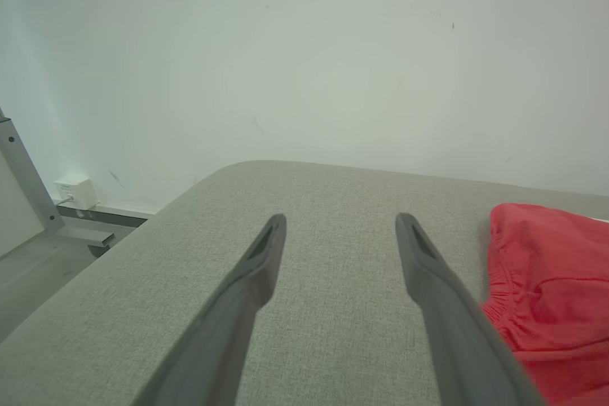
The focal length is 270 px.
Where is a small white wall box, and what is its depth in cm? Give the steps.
Location: (75, 188)
Edges: (70, 176), (83, 209)
Size in pixels = sqrt((83 - 70)**2 + (209 - 176)**2) = 35 px
True size ~ 11.2 cm
Depth = focal length * true size / size in pixels = 270 * 11.2 / 35 = 86.4 cm
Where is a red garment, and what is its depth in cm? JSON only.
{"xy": [591, 306], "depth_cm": 19.1}
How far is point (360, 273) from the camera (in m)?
0.264
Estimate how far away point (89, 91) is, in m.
0.678
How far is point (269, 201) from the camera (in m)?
0.375
